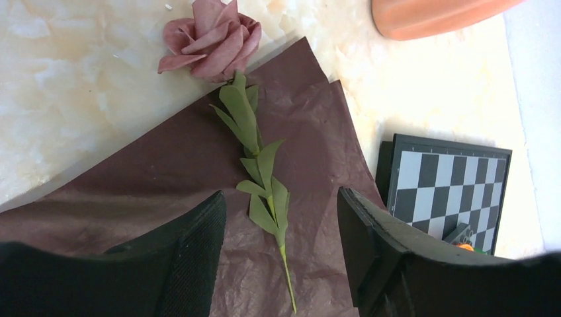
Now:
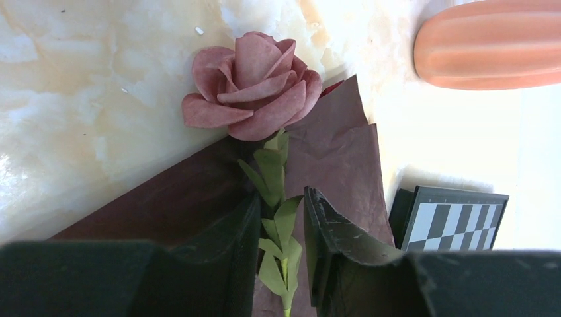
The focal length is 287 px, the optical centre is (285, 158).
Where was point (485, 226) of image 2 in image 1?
[488, 181]
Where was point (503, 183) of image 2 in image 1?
[507, 138]
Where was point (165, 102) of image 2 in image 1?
[148, 64]
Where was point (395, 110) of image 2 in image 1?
[363, 67]
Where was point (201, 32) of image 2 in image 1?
[170, 7]
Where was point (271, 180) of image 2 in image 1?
[242, 120]
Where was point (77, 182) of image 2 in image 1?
[89, 128]
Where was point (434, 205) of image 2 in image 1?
[419, 154]
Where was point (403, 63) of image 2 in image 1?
[363, 23]
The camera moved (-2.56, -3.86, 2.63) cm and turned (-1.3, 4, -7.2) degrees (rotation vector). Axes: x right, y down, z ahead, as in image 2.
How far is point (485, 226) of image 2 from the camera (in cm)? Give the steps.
In image 1: (488, 181)
Lens distortion: small
Corrected for the turn = (488, 181) rotated by (1.3, -4, 7.2) degrees = (455, 196)
Shift in x = 455 - 485 = -30 px
Pixels from centre = 455 - 285 = 170 px
Depth = (focal length · move right - pixels from centre · move ahead) / shift = (287 · (-2.56) - 170 · 2.63) / (-30) = (-734.72 - 447.1) / (-30) = -1181.82 / (-30) = 39.4 cm
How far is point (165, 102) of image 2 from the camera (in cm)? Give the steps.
In image 1: (148, 64)
Lens distortion: small
Corrected for the turn = (148, 64) rotated by (1.3, -4, 7.2) degrees = (135, 35)
Shift in y = 35 - 102 = -67 px
Pixels from centre = 35 - 158 = -123 px
Depth = (focal length · move down - pixels from centre · move ahead) / shift = (287 · (-3.86) - (-123) · 2.63) / (-67) = (-1107.82 - (-323.49)) / (-67) = -784.33 / (-67) = 11.7 cm
